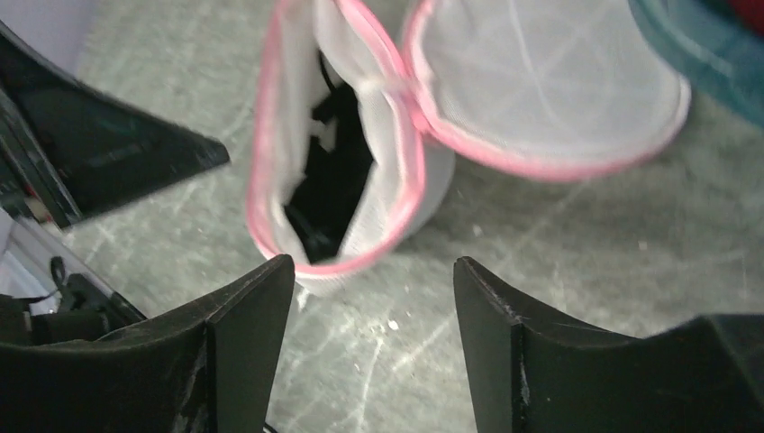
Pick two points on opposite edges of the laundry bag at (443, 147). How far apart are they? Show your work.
Physical size ≈ 25.7 cm
Edge pixels: (253, 147), (663, 147)
Size in pixels = 663 − 253 = 410 px
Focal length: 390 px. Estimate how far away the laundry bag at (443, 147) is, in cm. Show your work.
Distance = focal length × physical size / size in pixels = 390 × 25.7 / 410 = 24.4 cm
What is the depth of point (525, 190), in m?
0.26
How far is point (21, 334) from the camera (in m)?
0.35
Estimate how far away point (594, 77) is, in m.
0.25
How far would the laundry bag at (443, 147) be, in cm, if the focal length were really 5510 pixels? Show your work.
Distance = focal length × physical size / size in pixels = 5510 × 25.7 / 410 = 345.4 cm
